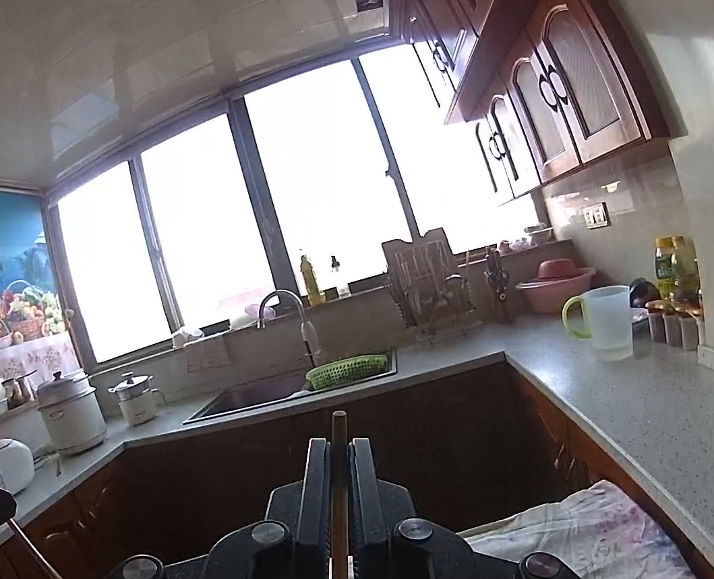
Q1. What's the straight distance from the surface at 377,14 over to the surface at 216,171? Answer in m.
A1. 1.0 m

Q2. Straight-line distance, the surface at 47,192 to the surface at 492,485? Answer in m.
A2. 2.6 m

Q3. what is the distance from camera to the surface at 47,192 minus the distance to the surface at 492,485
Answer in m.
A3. 0.7 m

